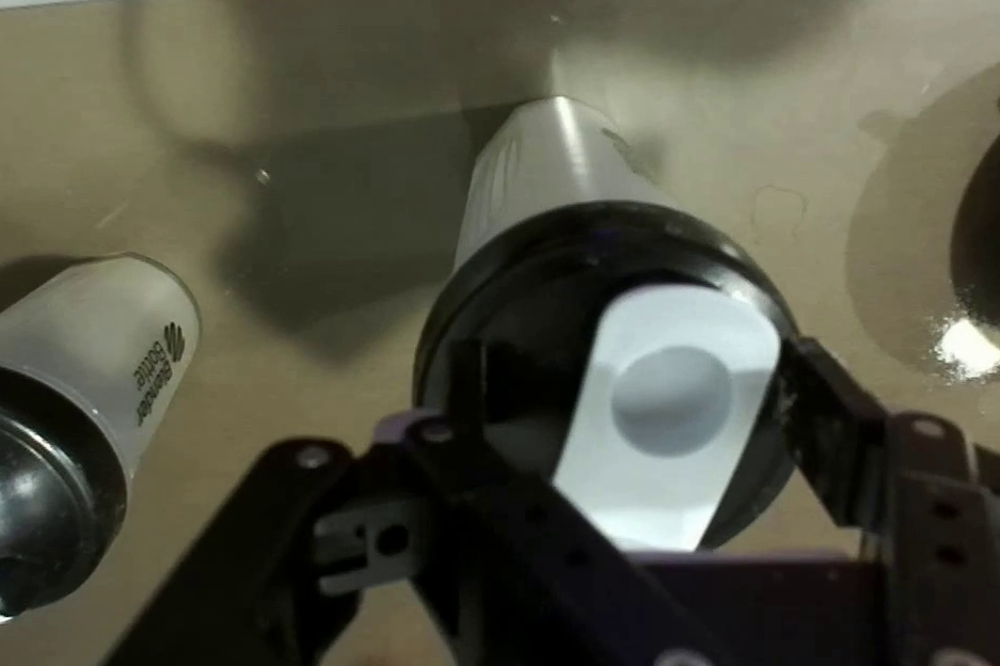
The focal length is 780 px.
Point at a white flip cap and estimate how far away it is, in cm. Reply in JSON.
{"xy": [687, 343], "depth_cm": 15.3}
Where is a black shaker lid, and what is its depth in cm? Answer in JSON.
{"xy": [521, 303], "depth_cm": 16.0}
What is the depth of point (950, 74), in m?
0.341
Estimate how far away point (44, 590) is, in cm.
26.2
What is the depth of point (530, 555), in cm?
8.7
